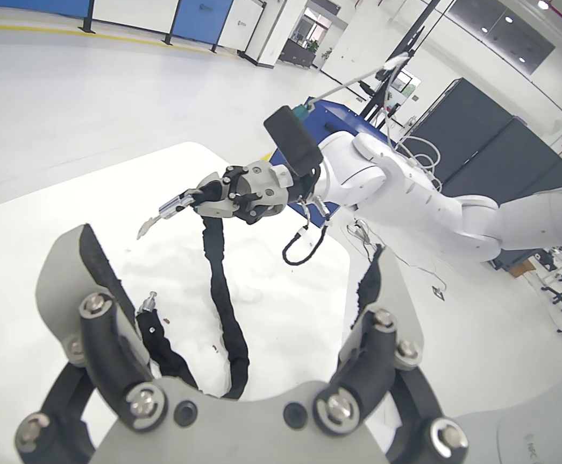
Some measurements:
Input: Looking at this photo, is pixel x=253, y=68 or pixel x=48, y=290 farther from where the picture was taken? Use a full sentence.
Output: Measured from the camera, the farther of pixel x=253, y=68 and pixel x=48, y=290 is pixel x=253, y=68.
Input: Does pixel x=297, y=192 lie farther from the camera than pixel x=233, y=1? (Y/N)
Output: N.
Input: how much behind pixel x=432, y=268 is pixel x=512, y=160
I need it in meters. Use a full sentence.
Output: The difference in camera distance, pixel x=512, y=160 minus pixel x=432, y=268, is 0.46 m.
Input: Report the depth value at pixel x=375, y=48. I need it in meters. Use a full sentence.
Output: In camera coordinates, pixel x=375, y=48 has a depth of 5.30 m.
